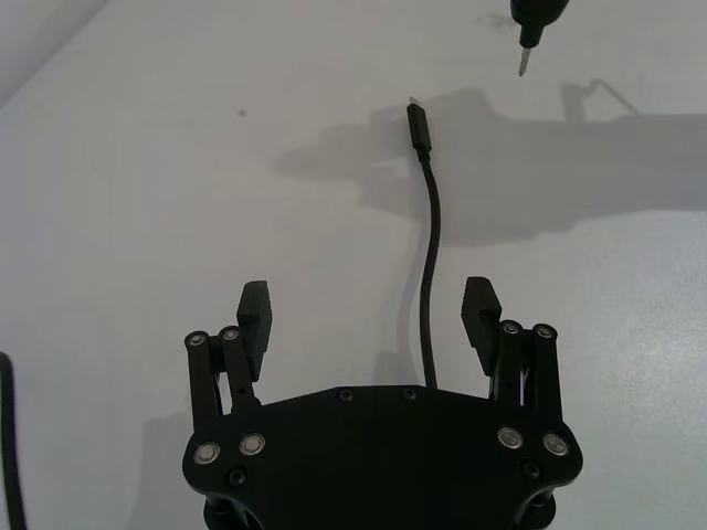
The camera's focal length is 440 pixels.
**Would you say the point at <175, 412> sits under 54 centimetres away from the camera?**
yes

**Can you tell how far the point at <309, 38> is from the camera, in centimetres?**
31.3 centimetres

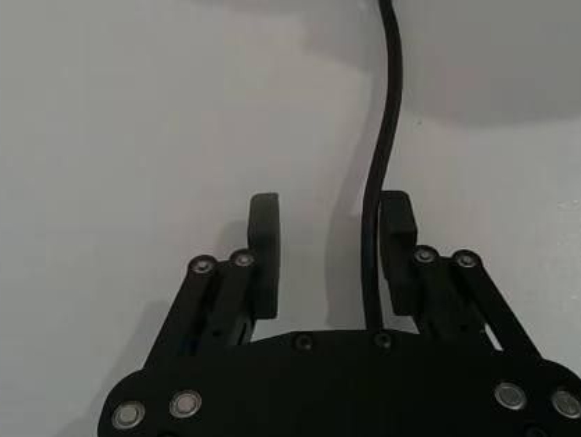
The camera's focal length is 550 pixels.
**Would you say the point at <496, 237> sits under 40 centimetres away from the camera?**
yes

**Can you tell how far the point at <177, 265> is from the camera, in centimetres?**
18.2 centimetres

